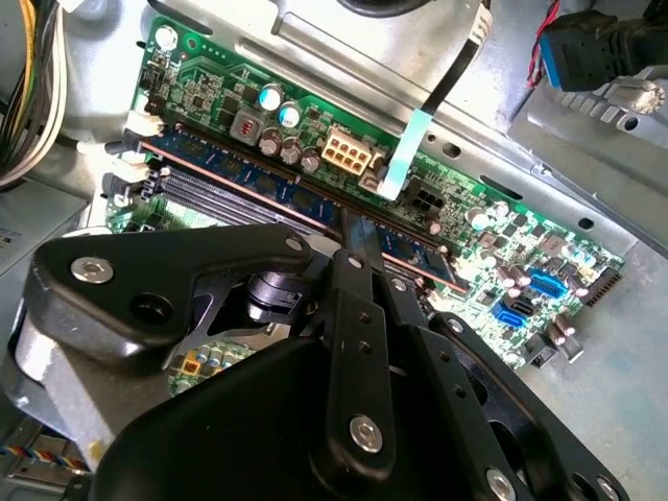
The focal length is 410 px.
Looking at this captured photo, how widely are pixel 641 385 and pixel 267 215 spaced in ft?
0.613

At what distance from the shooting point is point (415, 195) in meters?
0.176

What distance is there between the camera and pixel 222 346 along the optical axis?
232 mm

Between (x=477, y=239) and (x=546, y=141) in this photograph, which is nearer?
(x=546, y=141)

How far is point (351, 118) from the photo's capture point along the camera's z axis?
0.171m

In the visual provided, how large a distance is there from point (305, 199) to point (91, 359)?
0.355 ft

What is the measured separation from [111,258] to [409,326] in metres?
0.066

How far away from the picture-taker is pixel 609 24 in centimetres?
11.8

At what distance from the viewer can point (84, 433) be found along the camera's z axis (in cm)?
6.2

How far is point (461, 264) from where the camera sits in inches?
7.46

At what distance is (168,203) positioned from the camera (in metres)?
0.186

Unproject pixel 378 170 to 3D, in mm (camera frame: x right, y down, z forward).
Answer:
(18, -31, 164)

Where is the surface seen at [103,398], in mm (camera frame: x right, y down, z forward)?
(-35, 22, 62)

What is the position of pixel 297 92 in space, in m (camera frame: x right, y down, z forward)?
(-0.014, -0.063, 0.164)

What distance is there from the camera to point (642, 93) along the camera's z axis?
4.40 inches

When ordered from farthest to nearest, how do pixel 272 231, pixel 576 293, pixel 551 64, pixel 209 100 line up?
pixel 576 293 → pixel 209 100 → pixel 551 64 → pixel 272 231

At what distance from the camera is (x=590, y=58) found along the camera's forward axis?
0.411ft

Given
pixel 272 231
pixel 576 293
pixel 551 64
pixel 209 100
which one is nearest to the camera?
pixel 272 231

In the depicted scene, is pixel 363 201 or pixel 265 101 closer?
pixel 265 101

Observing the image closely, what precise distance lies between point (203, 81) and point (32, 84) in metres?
0.065

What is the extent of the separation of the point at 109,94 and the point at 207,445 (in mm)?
166

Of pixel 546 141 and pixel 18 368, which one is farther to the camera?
pixel 546 141

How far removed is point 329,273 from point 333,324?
2.9 cm
